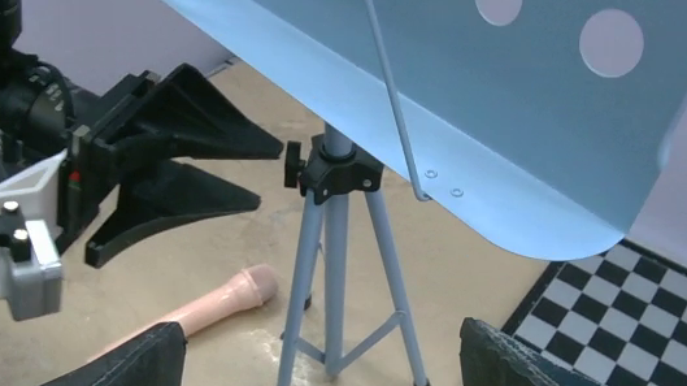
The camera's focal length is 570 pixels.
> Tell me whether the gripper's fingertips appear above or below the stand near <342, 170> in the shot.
below
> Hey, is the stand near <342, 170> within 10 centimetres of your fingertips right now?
no
